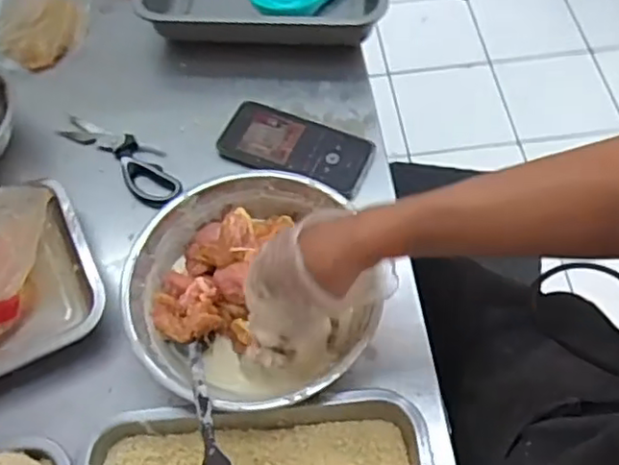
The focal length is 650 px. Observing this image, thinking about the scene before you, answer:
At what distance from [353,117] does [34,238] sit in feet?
1.218

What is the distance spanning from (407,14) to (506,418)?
1613mm

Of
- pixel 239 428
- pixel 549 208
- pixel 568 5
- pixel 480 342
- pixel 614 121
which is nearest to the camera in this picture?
pixel 549 208

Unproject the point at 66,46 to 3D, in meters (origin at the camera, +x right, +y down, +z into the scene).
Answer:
(-0.311, -0.238, 0.827)

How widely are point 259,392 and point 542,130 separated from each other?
54.67 inches

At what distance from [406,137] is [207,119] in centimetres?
101.1

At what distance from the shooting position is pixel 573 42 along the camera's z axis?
1.865 meters

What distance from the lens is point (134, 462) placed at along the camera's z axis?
55.3 centimetres

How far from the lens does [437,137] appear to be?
1.705m

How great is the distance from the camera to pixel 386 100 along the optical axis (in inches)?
68.83

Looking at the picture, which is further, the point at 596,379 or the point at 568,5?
the point at 568,5

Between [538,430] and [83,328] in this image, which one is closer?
[538,430]

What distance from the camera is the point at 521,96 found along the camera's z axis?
1.781 metres

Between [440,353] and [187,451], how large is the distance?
0.838 feet

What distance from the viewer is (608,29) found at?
188.3 centimetres

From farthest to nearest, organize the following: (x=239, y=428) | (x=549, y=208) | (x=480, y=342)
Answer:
(x=480, y=342), (x=239, y=428), (x=549, y=208)

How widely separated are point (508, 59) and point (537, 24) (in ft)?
0.600

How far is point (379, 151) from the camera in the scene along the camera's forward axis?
0.727 metres

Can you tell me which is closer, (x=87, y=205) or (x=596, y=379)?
(x=596, y=379)

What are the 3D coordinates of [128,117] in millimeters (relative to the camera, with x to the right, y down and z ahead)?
(-216, -137, 771)

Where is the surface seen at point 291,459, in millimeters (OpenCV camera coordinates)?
(-15, 196, 558)

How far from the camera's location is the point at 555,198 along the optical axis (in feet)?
1.379

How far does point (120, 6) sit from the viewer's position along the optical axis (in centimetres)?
88.6
